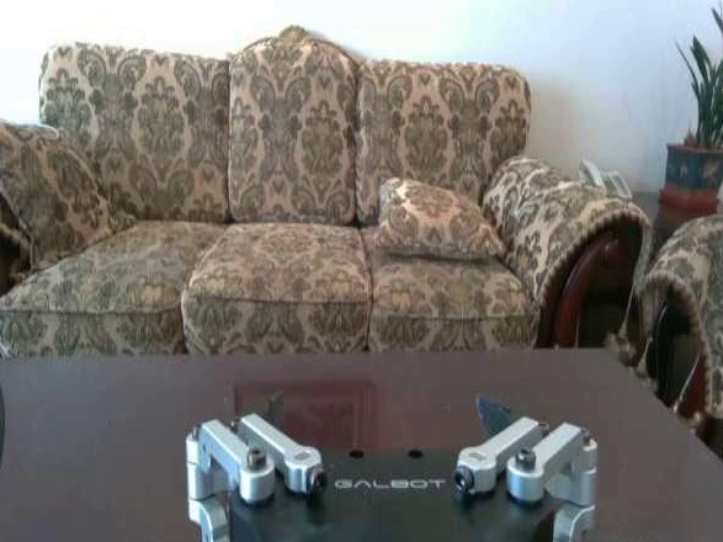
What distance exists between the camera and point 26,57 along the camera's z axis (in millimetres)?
1786

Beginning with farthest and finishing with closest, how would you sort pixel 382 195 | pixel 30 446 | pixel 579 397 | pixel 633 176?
pixel 633 176 > pixel 382 195 > pixel 579 397 > pixel 30 446

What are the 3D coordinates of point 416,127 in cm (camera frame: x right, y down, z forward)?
(22.9, -45.2, 167.5)

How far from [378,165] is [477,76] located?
50.1 centimetres

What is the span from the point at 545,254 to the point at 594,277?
0.17 metres

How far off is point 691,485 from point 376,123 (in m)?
1.37

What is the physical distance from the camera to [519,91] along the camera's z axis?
1696 mm

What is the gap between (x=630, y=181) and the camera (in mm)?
2163

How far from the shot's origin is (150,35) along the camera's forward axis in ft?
5.91

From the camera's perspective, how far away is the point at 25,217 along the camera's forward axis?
1.19 metres

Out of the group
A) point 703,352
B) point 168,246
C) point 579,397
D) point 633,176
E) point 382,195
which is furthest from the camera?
point 633,176

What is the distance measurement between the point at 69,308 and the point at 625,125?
2497mm

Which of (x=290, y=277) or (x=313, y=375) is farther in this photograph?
(x=290, y=277)

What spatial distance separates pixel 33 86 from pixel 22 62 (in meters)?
0.09

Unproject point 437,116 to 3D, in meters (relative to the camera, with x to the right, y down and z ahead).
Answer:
(0.317, -0.487, 1.676)

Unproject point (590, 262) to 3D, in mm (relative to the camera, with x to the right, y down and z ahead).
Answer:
(698, -19, 1224)

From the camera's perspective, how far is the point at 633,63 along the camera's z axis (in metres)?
2.02

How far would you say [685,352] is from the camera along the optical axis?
112.1 centimetres

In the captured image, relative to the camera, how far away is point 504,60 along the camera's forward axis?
196.0 cm

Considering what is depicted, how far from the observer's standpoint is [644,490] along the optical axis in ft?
1.88

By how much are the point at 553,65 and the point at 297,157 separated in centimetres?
132.7

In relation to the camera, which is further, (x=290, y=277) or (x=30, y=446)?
(x=290, y=277)

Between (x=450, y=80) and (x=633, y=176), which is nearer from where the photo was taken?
(x=450, y=80)
